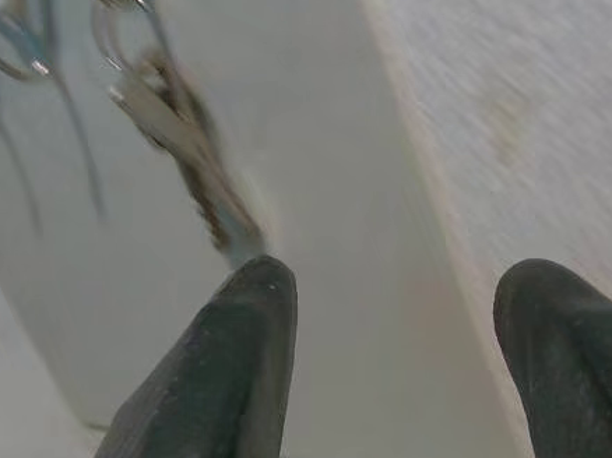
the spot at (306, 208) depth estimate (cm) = 14.1
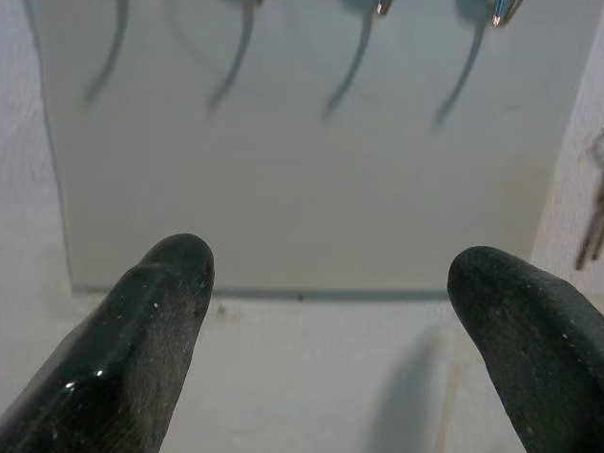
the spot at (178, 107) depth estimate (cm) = 18.9
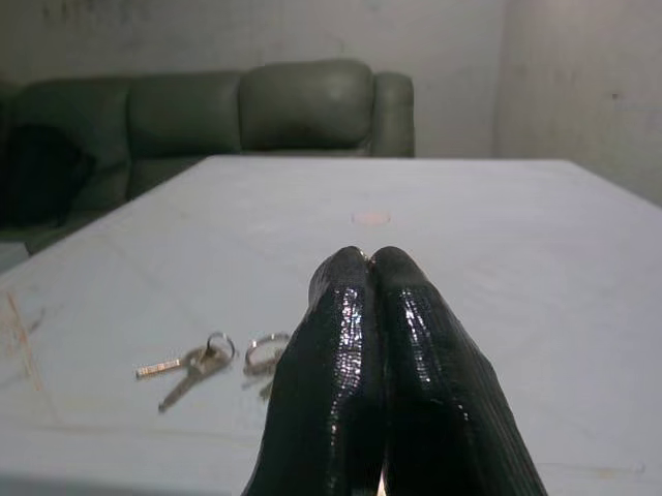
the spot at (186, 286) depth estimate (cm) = 40.2
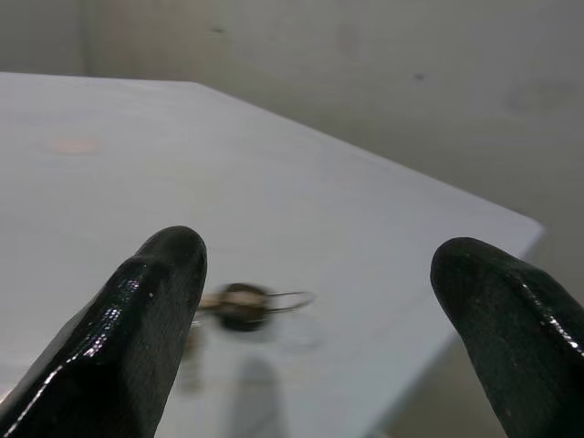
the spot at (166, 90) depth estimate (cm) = 94.0
